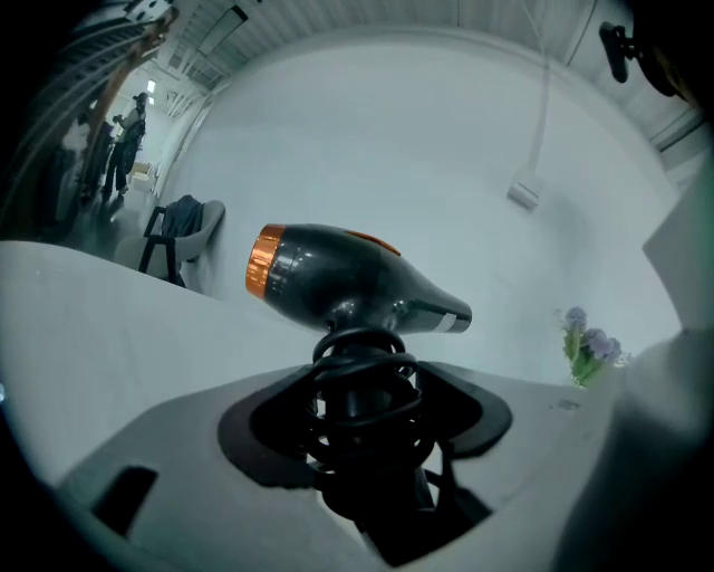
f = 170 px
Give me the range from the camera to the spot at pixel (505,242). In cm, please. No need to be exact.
36

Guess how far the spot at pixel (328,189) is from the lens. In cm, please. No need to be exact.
53

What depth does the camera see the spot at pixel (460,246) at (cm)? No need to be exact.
41

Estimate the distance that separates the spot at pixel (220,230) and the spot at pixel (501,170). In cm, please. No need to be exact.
125

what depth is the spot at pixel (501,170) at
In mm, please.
350

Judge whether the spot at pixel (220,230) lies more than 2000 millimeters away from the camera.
Nope.

